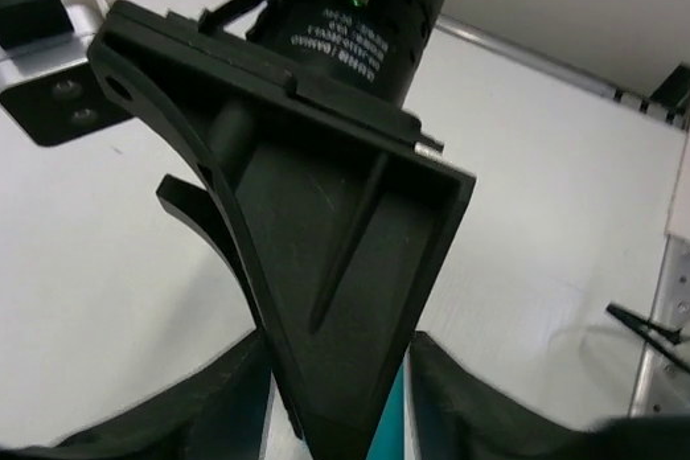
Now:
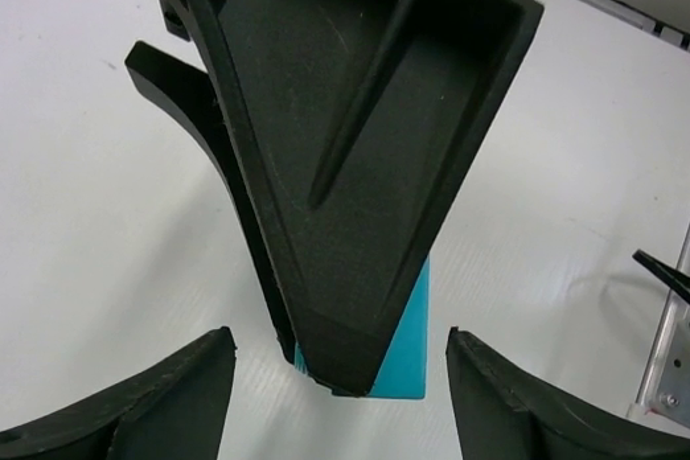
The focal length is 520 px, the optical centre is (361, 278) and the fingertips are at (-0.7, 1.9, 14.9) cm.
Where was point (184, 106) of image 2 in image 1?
[203, 225]
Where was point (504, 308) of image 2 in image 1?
[489, 361]
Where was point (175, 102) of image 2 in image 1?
[195, 222]
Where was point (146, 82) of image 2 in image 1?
[172, 206]
